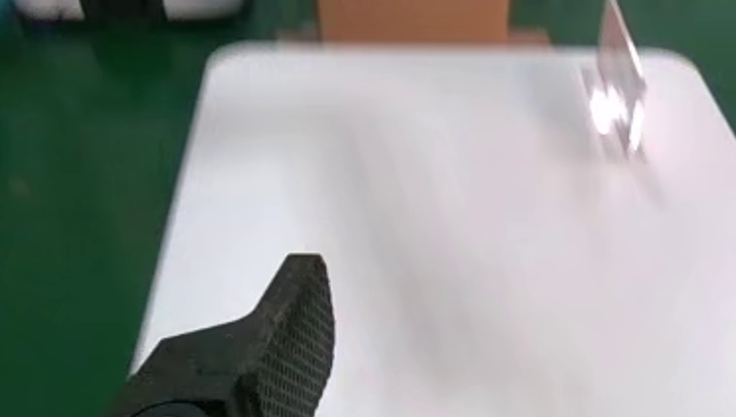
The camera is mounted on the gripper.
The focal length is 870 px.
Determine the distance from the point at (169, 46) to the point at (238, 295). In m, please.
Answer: It's about 1.287 m.
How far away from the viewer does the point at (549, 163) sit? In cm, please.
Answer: Its depth is about 81.4 cm.
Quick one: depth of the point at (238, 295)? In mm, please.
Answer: Roughly 728 mm from the viewpoint.
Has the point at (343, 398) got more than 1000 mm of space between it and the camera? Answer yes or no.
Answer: No
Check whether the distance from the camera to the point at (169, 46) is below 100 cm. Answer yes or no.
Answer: No
